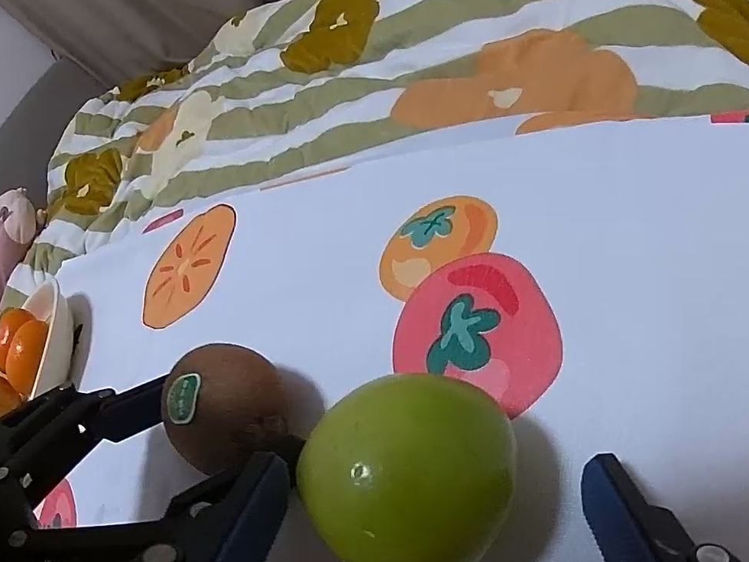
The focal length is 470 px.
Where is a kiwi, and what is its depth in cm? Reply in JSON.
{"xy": [223, 397], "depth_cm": 13.9}
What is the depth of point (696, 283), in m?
0.127
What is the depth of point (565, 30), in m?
0.451
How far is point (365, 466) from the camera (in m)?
0.095
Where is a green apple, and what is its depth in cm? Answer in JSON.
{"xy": [406, 472], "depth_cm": 9.1}
